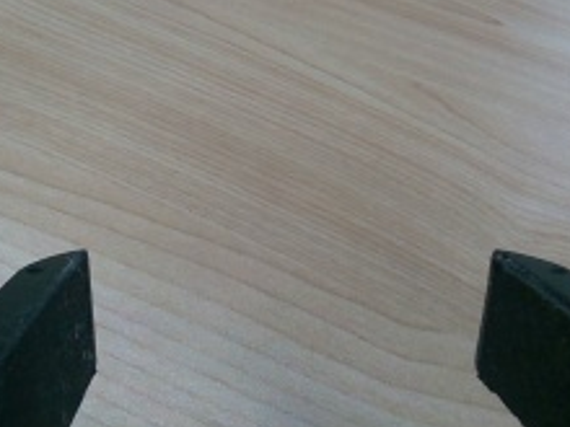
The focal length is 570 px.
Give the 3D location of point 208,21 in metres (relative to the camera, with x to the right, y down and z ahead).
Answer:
(-0.029, -0.073, 0.217)

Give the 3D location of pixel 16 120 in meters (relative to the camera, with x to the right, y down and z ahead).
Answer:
(-0.085, -0.030, 0.174)

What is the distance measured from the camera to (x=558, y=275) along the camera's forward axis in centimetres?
8.8

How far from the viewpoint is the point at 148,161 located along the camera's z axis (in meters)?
0.17

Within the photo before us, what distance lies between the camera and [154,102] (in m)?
0.19

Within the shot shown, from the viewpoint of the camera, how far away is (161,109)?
187 mm

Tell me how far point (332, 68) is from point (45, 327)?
0.534 ft

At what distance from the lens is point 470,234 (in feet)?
0.59

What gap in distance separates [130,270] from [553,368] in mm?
106

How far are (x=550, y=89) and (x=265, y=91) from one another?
112 mm

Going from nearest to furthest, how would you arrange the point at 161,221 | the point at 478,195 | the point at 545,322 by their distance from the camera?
1. the point at 545,322
2. the point at 161,221
3. the point at 478,195

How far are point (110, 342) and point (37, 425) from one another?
67mm

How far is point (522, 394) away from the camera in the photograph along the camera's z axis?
0.295ft

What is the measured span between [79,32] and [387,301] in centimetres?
14.3

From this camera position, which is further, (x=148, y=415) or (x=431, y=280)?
(x=431, y=280)

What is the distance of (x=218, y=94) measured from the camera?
195mm

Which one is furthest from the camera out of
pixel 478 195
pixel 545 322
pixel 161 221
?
pixel 478 195

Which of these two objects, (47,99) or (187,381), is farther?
(47,99)

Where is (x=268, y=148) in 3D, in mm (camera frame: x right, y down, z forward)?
(-6, -21, 185)

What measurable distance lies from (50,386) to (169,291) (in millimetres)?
73

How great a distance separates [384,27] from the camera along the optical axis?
0.23 meters

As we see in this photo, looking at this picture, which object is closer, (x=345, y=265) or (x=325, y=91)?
(x=345, y=265)

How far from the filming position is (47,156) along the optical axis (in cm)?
16.8
